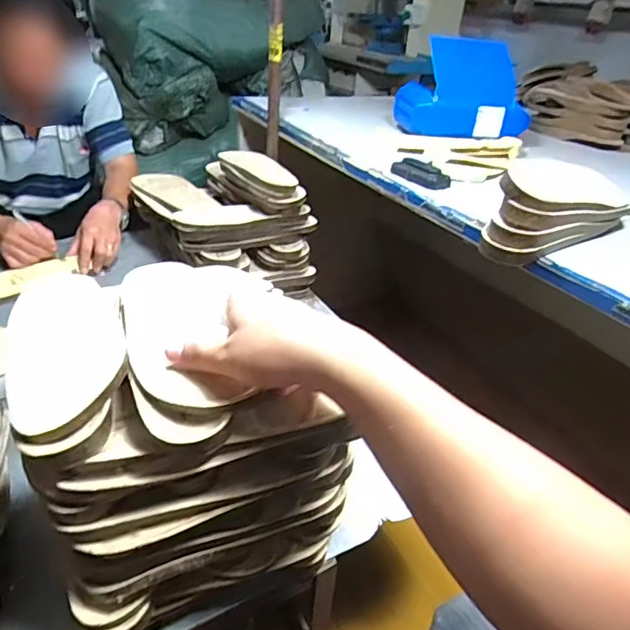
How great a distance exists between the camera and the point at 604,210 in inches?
25.90

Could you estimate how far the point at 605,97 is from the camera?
1.129m

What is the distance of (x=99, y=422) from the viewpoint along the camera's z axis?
0.394 metres

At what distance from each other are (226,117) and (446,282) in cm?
107.8

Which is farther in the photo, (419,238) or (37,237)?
(419,238)

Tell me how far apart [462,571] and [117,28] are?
1.907 m

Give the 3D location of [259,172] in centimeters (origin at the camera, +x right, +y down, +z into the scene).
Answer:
(-12.0, -31.1, 110.4)

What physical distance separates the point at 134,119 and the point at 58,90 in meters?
0.621

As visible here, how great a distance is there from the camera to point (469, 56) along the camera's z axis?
1.073 m

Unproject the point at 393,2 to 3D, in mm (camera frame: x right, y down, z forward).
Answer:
(390, -1552, 2518)

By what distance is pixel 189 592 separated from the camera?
49.2 cm

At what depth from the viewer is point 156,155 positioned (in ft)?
6.325

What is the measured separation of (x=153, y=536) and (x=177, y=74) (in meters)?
1.677

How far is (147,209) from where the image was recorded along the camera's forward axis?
1173mm

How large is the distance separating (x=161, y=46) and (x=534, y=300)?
139.7cm

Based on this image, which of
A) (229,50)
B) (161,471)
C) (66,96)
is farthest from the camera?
(229,50)

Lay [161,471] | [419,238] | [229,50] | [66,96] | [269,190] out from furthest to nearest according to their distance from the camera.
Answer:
[229,50] > [419,238] > [66,96] > [269,190] > [161,471]

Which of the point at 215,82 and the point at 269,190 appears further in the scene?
the point at 215,82

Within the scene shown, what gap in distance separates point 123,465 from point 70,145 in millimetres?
1219

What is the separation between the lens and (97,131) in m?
1.356

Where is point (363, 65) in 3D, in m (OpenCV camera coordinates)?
(0.215, -1.103, 2.240)

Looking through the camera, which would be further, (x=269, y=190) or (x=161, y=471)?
(x=269, y=190)

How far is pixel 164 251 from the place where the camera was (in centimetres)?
123.4
